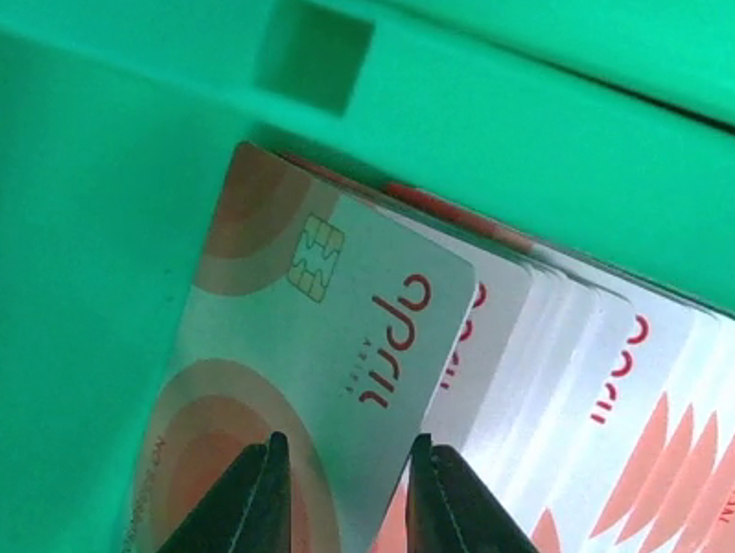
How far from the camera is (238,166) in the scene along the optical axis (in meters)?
0.12

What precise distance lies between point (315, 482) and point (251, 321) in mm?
26

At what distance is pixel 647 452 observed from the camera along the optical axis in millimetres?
110

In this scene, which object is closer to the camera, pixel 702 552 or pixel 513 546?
pixel 513 546

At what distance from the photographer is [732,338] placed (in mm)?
110

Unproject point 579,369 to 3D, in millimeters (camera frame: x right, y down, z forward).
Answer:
(29, 13, 102)

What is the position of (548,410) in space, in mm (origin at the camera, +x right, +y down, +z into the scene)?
(24, 18, 100)

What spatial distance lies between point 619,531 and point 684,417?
0.064ft

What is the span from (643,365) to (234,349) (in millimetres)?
62

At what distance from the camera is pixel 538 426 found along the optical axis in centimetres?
10.0

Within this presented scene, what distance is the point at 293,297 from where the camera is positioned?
0.11 metres

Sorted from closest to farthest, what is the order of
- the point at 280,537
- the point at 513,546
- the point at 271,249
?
the point at 513,546
the point at 280,537
the point at 271,249

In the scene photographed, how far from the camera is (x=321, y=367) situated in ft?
0.34

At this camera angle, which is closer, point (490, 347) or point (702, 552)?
point (490, 347)

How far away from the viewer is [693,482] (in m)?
0.12

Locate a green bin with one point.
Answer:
(32, 246)

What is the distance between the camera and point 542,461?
4.02 inches

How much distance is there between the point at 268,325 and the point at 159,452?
3.3cm
